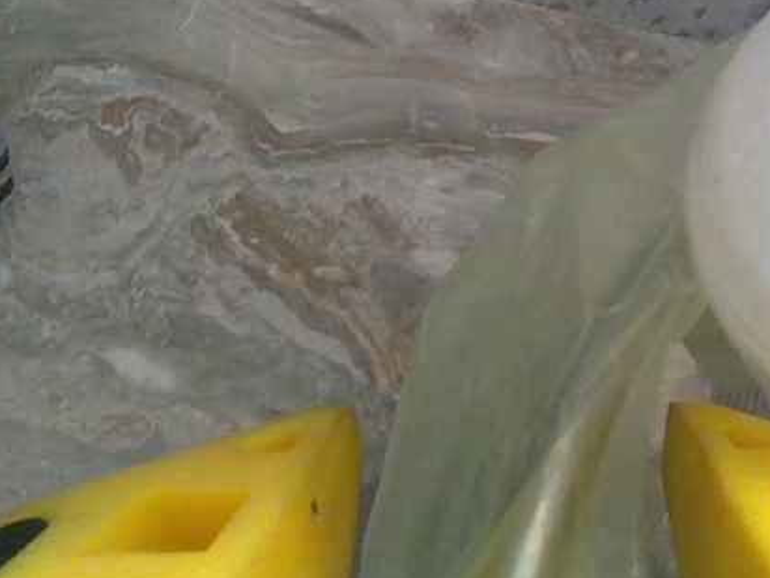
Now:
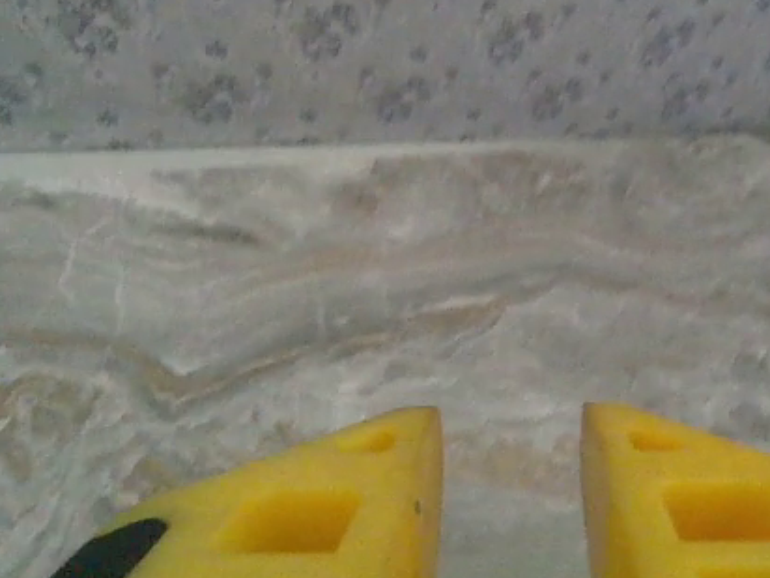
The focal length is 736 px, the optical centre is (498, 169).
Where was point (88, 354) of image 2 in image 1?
[201, 93]
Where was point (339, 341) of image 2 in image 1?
[428, 141]
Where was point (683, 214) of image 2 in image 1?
hidden
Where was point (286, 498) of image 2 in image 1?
on the gripper
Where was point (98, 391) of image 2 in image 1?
[206, 126]
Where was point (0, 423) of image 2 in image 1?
[117, 130]
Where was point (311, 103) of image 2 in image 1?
out of view
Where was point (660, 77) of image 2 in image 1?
out of view
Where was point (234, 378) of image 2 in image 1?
[329, 148]
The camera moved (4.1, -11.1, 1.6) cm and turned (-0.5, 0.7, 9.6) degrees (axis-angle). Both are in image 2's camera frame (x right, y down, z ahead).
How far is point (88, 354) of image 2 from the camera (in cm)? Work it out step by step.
Same point in image 1: (201, 93)
Lens distortion: small
Corrected for the turn = (201, 93) rotated by (0.5, -0.7, -9.6) degrees = (181, 138)
Shift in y = 138 - 354 = -216 px
Pixels from centre = 138 - 169 = -31 px
Depth = (focal length · move down - pixels from centre · move ahead) / shift = (736 · (-11.1) - (-31) · 1.6) / (-216) = (-8169.6 - (-49.6)) / (-216) = -8120 / (-216) = 37.6 cm
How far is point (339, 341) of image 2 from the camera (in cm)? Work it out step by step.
Same point in image 1: (428, 141)
Lens distortion: small
Corrected for the turn = (428, 141) rotated by (0.5, -0.7, -9.6) degrees = (415, 147)
Shift in y = 147 - 341 = -194 px
Pixels from centre = 147 - 169 = -22 px
Depth = (focal length · move down - pixels from centre · move ahead) / shift = (736 · (-11.1) - (-22) · 1.6) / (-194) = (-8169.6 - (-35.2)) / (-194) = -8134.4 / (-194) = 41.9 cm
